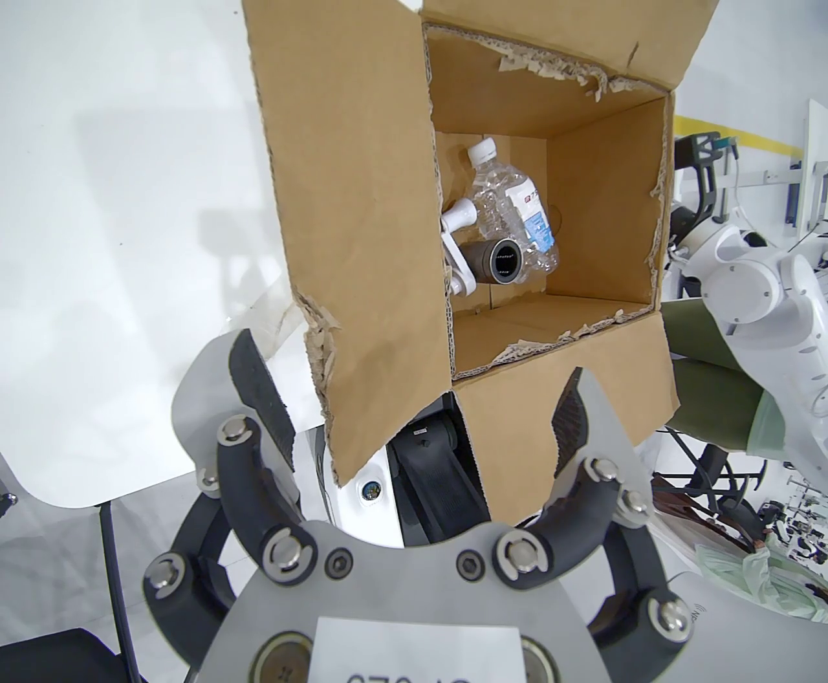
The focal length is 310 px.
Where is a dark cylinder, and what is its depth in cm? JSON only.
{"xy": [495, 262], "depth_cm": 34.5}
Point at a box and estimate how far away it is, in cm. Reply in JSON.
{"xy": [375, 96], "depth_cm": 13.5}
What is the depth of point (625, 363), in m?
0.308
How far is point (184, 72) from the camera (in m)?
0.239
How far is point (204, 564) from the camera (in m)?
0.070
